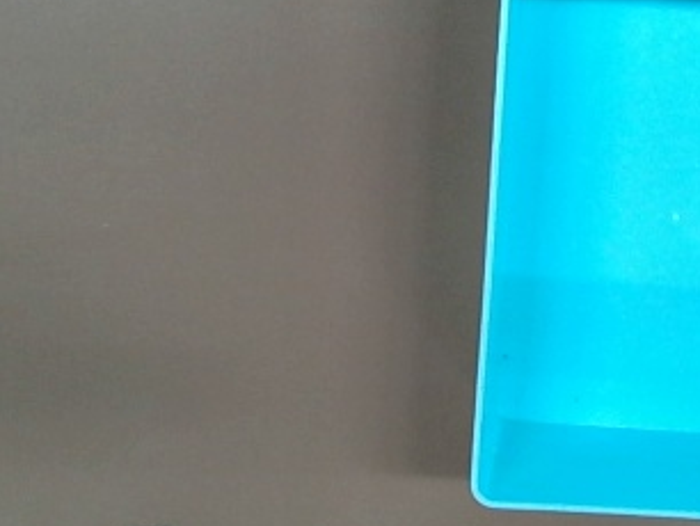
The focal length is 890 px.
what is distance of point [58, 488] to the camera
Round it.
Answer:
68 cm
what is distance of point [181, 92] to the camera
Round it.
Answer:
59 cm
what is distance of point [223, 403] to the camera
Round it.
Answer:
64 cm
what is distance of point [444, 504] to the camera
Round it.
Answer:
63 cm
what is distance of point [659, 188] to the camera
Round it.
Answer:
55 cm
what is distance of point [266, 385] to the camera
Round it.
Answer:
63 cm
